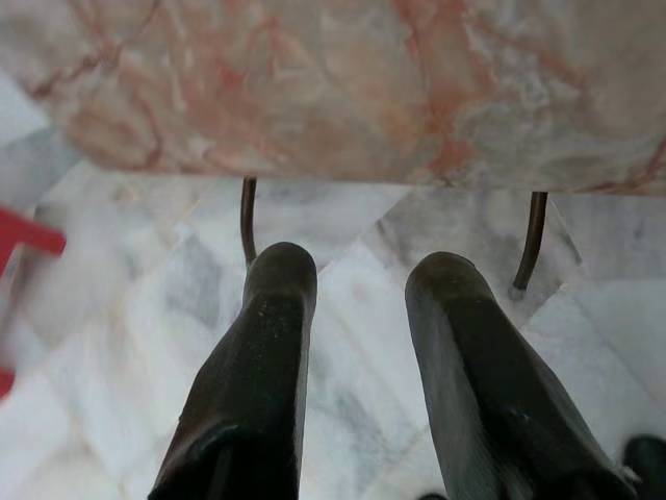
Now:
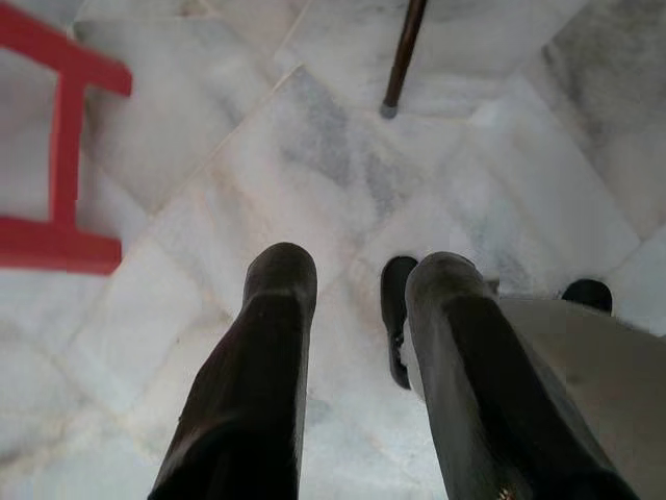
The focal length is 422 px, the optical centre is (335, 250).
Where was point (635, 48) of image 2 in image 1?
[448, 223]
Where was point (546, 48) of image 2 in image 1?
[380, 222]
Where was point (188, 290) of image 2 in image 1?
[61, 421]
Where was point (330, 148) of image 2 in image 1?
[205, 296]
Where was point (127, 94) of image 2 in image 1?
[58, 254]
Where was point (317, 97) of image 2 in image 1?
[202, 257]
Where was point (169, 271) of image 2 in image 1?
[49, 402]
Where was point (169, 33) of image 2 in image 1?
[101, 211]
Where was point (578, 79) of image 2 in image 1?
[406, 245]
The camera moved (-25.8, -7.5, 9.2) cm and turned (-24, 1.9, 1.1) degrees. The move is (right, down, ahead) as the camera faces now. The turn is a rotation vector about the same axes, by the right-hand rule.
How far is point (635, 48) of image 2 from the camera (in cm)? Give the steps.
Same point in image 1: (448, 223)
Lens distortion: small
Without the rotation = (448, 223) rotated by (24, -1.9, -1.1) degrees = (444, 28)
Shift in x = 444 - 635 = -191 px
Pixels from centre = 444 - 335 = 109 px
Depth = (focal length · move right - pixels from centre · move ahead) / shift = (422 · (-25.8) - 109 · 9.2) / (-191) = (-10887.6 - 1002.8) / (-191) = -11890.4 / (-191) = 62.3 cm
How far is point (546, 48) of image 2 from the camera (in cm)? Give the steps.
Same point in image 1: (380, 222)
Lens distortion: small
Without the rotation = (380, 222) rotated by (24, -1.9, -1.1) degrees = (368, 27)
Shift in x = 368 - 546 = -178 px
Pixels from centre = 368 - 335 = 33 px
Depth = (focal length · move right - pixels from centre · move ahead) / shift = (422 · (-25.8) - 33 · 9.2) / (-178) = (-10887.6 - 303.6) / (-178) = -11191.2 / (-178) = 62.9 cm
